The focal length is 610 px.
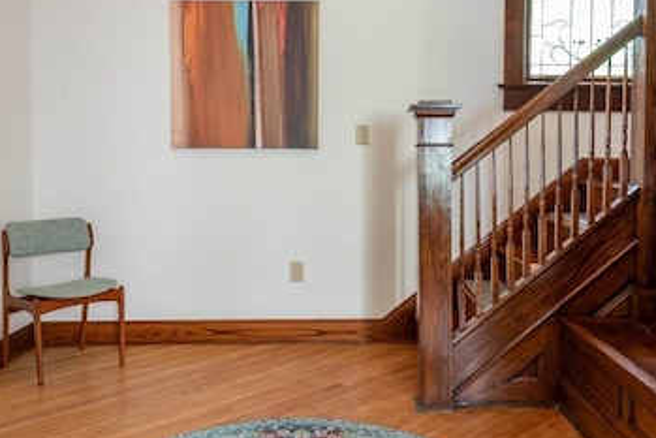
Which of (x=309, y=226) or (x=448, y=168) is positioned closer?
(x=448, y=168)

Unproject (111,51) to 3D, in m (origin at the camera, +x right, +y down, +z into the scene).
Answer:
(-1.34, -1.05, 3.77)

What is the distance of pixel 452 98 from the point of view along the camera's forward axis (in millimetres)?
3804

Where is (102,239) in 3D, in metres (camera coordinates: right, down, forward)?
(-1.41, 0.12, 3.89)

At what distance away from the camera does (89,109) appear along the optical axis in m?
3.82

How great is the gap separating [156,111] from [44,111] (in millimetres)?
698

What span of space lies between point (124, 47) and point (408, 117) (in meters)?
1.82

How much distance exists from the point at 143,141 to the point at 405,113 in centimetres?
165

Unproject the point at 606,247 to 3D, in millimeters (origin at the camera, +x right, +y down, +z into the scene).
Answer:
(1303, 126, 2855)

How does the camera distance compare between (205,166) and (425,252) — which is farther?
(205,166)

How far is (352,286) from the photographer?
3.90 m

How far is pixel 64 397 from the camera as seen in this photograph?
10.1ft

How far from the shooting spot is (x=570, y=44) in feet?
12.5

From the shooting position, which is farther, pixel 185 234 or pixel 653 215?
pixel 185 234

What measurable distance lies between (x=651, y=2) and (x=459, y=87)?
1278 millimetres

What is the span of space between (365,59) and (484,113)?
83 cm

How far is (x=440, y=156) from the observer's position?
9.09 feet

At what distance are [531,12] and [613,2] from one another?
1.75 ft

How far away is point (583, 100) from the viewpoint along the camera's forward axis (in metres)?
3.79

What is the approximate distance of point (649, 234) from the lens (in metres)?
2.82

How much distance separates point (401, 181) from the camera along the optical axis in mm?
3848
